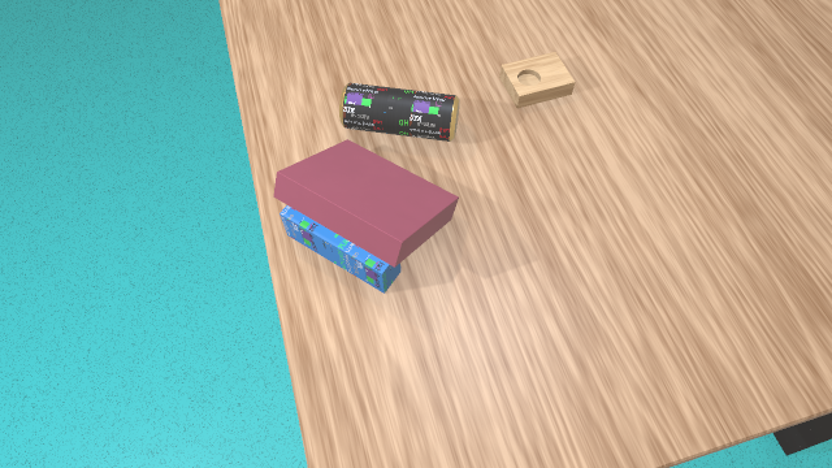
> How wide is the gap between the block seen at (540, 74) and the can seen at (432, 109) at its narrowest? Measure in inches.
3.0
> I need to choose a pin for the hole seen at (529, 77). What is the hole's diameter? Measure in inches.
1.1
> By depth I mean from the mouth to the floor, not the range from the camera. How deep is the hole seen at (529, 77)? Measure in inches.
0.3
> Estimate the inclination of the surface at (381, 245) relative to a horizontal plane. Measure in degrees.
62
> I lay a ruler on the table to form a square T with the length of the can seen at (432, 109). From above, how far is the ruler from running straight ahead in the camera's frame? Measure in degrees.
10
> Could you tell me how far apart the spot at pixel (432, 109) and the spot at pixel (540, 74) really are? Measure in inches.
6.3
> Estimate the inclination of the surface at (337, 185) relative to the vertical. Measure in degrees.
62
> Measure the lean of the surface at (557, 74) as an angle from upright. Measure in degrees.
90
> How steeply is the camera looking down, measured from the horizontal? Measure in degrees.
59
